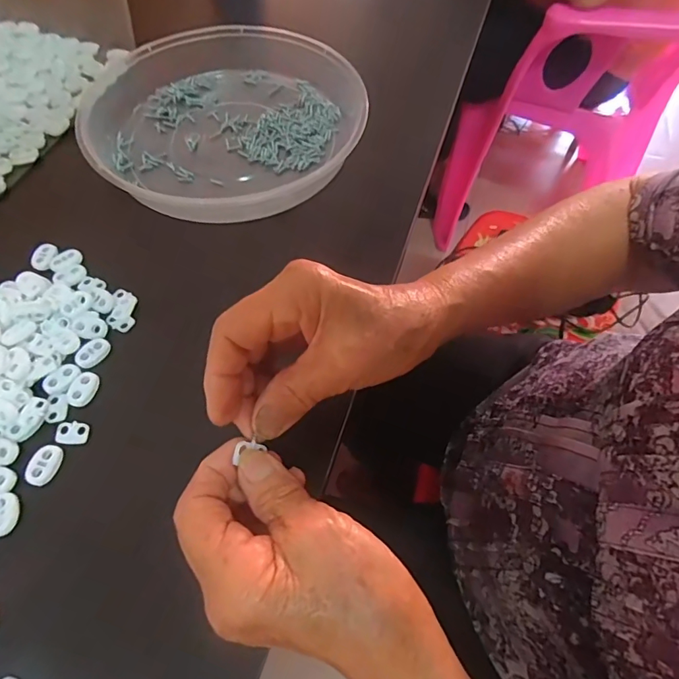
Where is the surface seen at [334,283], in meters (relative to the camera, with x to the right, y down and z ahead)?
(-0.002, -0.025, 0.207)

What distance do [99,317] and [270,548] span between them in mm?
215

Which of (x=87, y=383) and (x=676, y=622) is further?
(x=87, y=383)

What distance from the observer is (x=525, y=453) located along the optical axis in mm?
328

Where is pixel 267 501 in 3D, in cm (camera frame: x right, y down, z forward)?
(-3.2, 7.1, 20.2)

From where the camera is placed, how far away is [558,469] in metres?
0.292

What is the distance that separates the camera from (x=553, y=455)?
301mm

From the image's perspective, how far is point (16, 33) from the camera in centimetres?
49.8

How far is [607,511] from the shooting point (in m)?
0.239

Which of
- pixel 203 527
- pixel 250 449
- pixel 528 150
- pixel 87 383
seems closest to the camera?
pixel 203 527

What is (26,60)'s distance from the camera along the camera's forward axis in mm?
470

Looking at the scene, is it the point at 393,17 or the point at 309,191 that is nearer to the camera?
the point at 309,191

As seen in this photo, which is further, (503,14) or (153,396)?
(503,14)

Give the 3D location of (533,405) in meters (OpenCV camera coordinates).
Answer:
(0.148, 0.050, 0.352)

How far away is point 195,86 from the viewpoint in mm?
457

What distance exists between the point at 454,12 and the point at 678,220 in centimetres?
60.9

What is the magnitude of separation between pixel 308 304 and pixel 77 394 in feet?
0.578

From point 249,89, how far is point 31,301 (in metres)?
0.294

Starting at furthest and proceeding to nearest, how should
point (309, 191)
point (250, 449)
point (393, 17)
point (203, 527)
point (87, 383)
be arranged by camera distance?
point (393, 17) → point (309, 191) → point (87, 383) → point (250, 449) → point (203, 527)

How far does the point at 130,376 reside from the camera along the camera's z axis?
30.5 cm

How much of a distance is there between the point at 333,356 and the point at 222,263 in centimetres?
18.5

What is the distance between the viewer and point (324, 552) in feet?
0.570

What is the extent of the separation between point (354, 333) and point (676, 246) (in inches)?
7.88
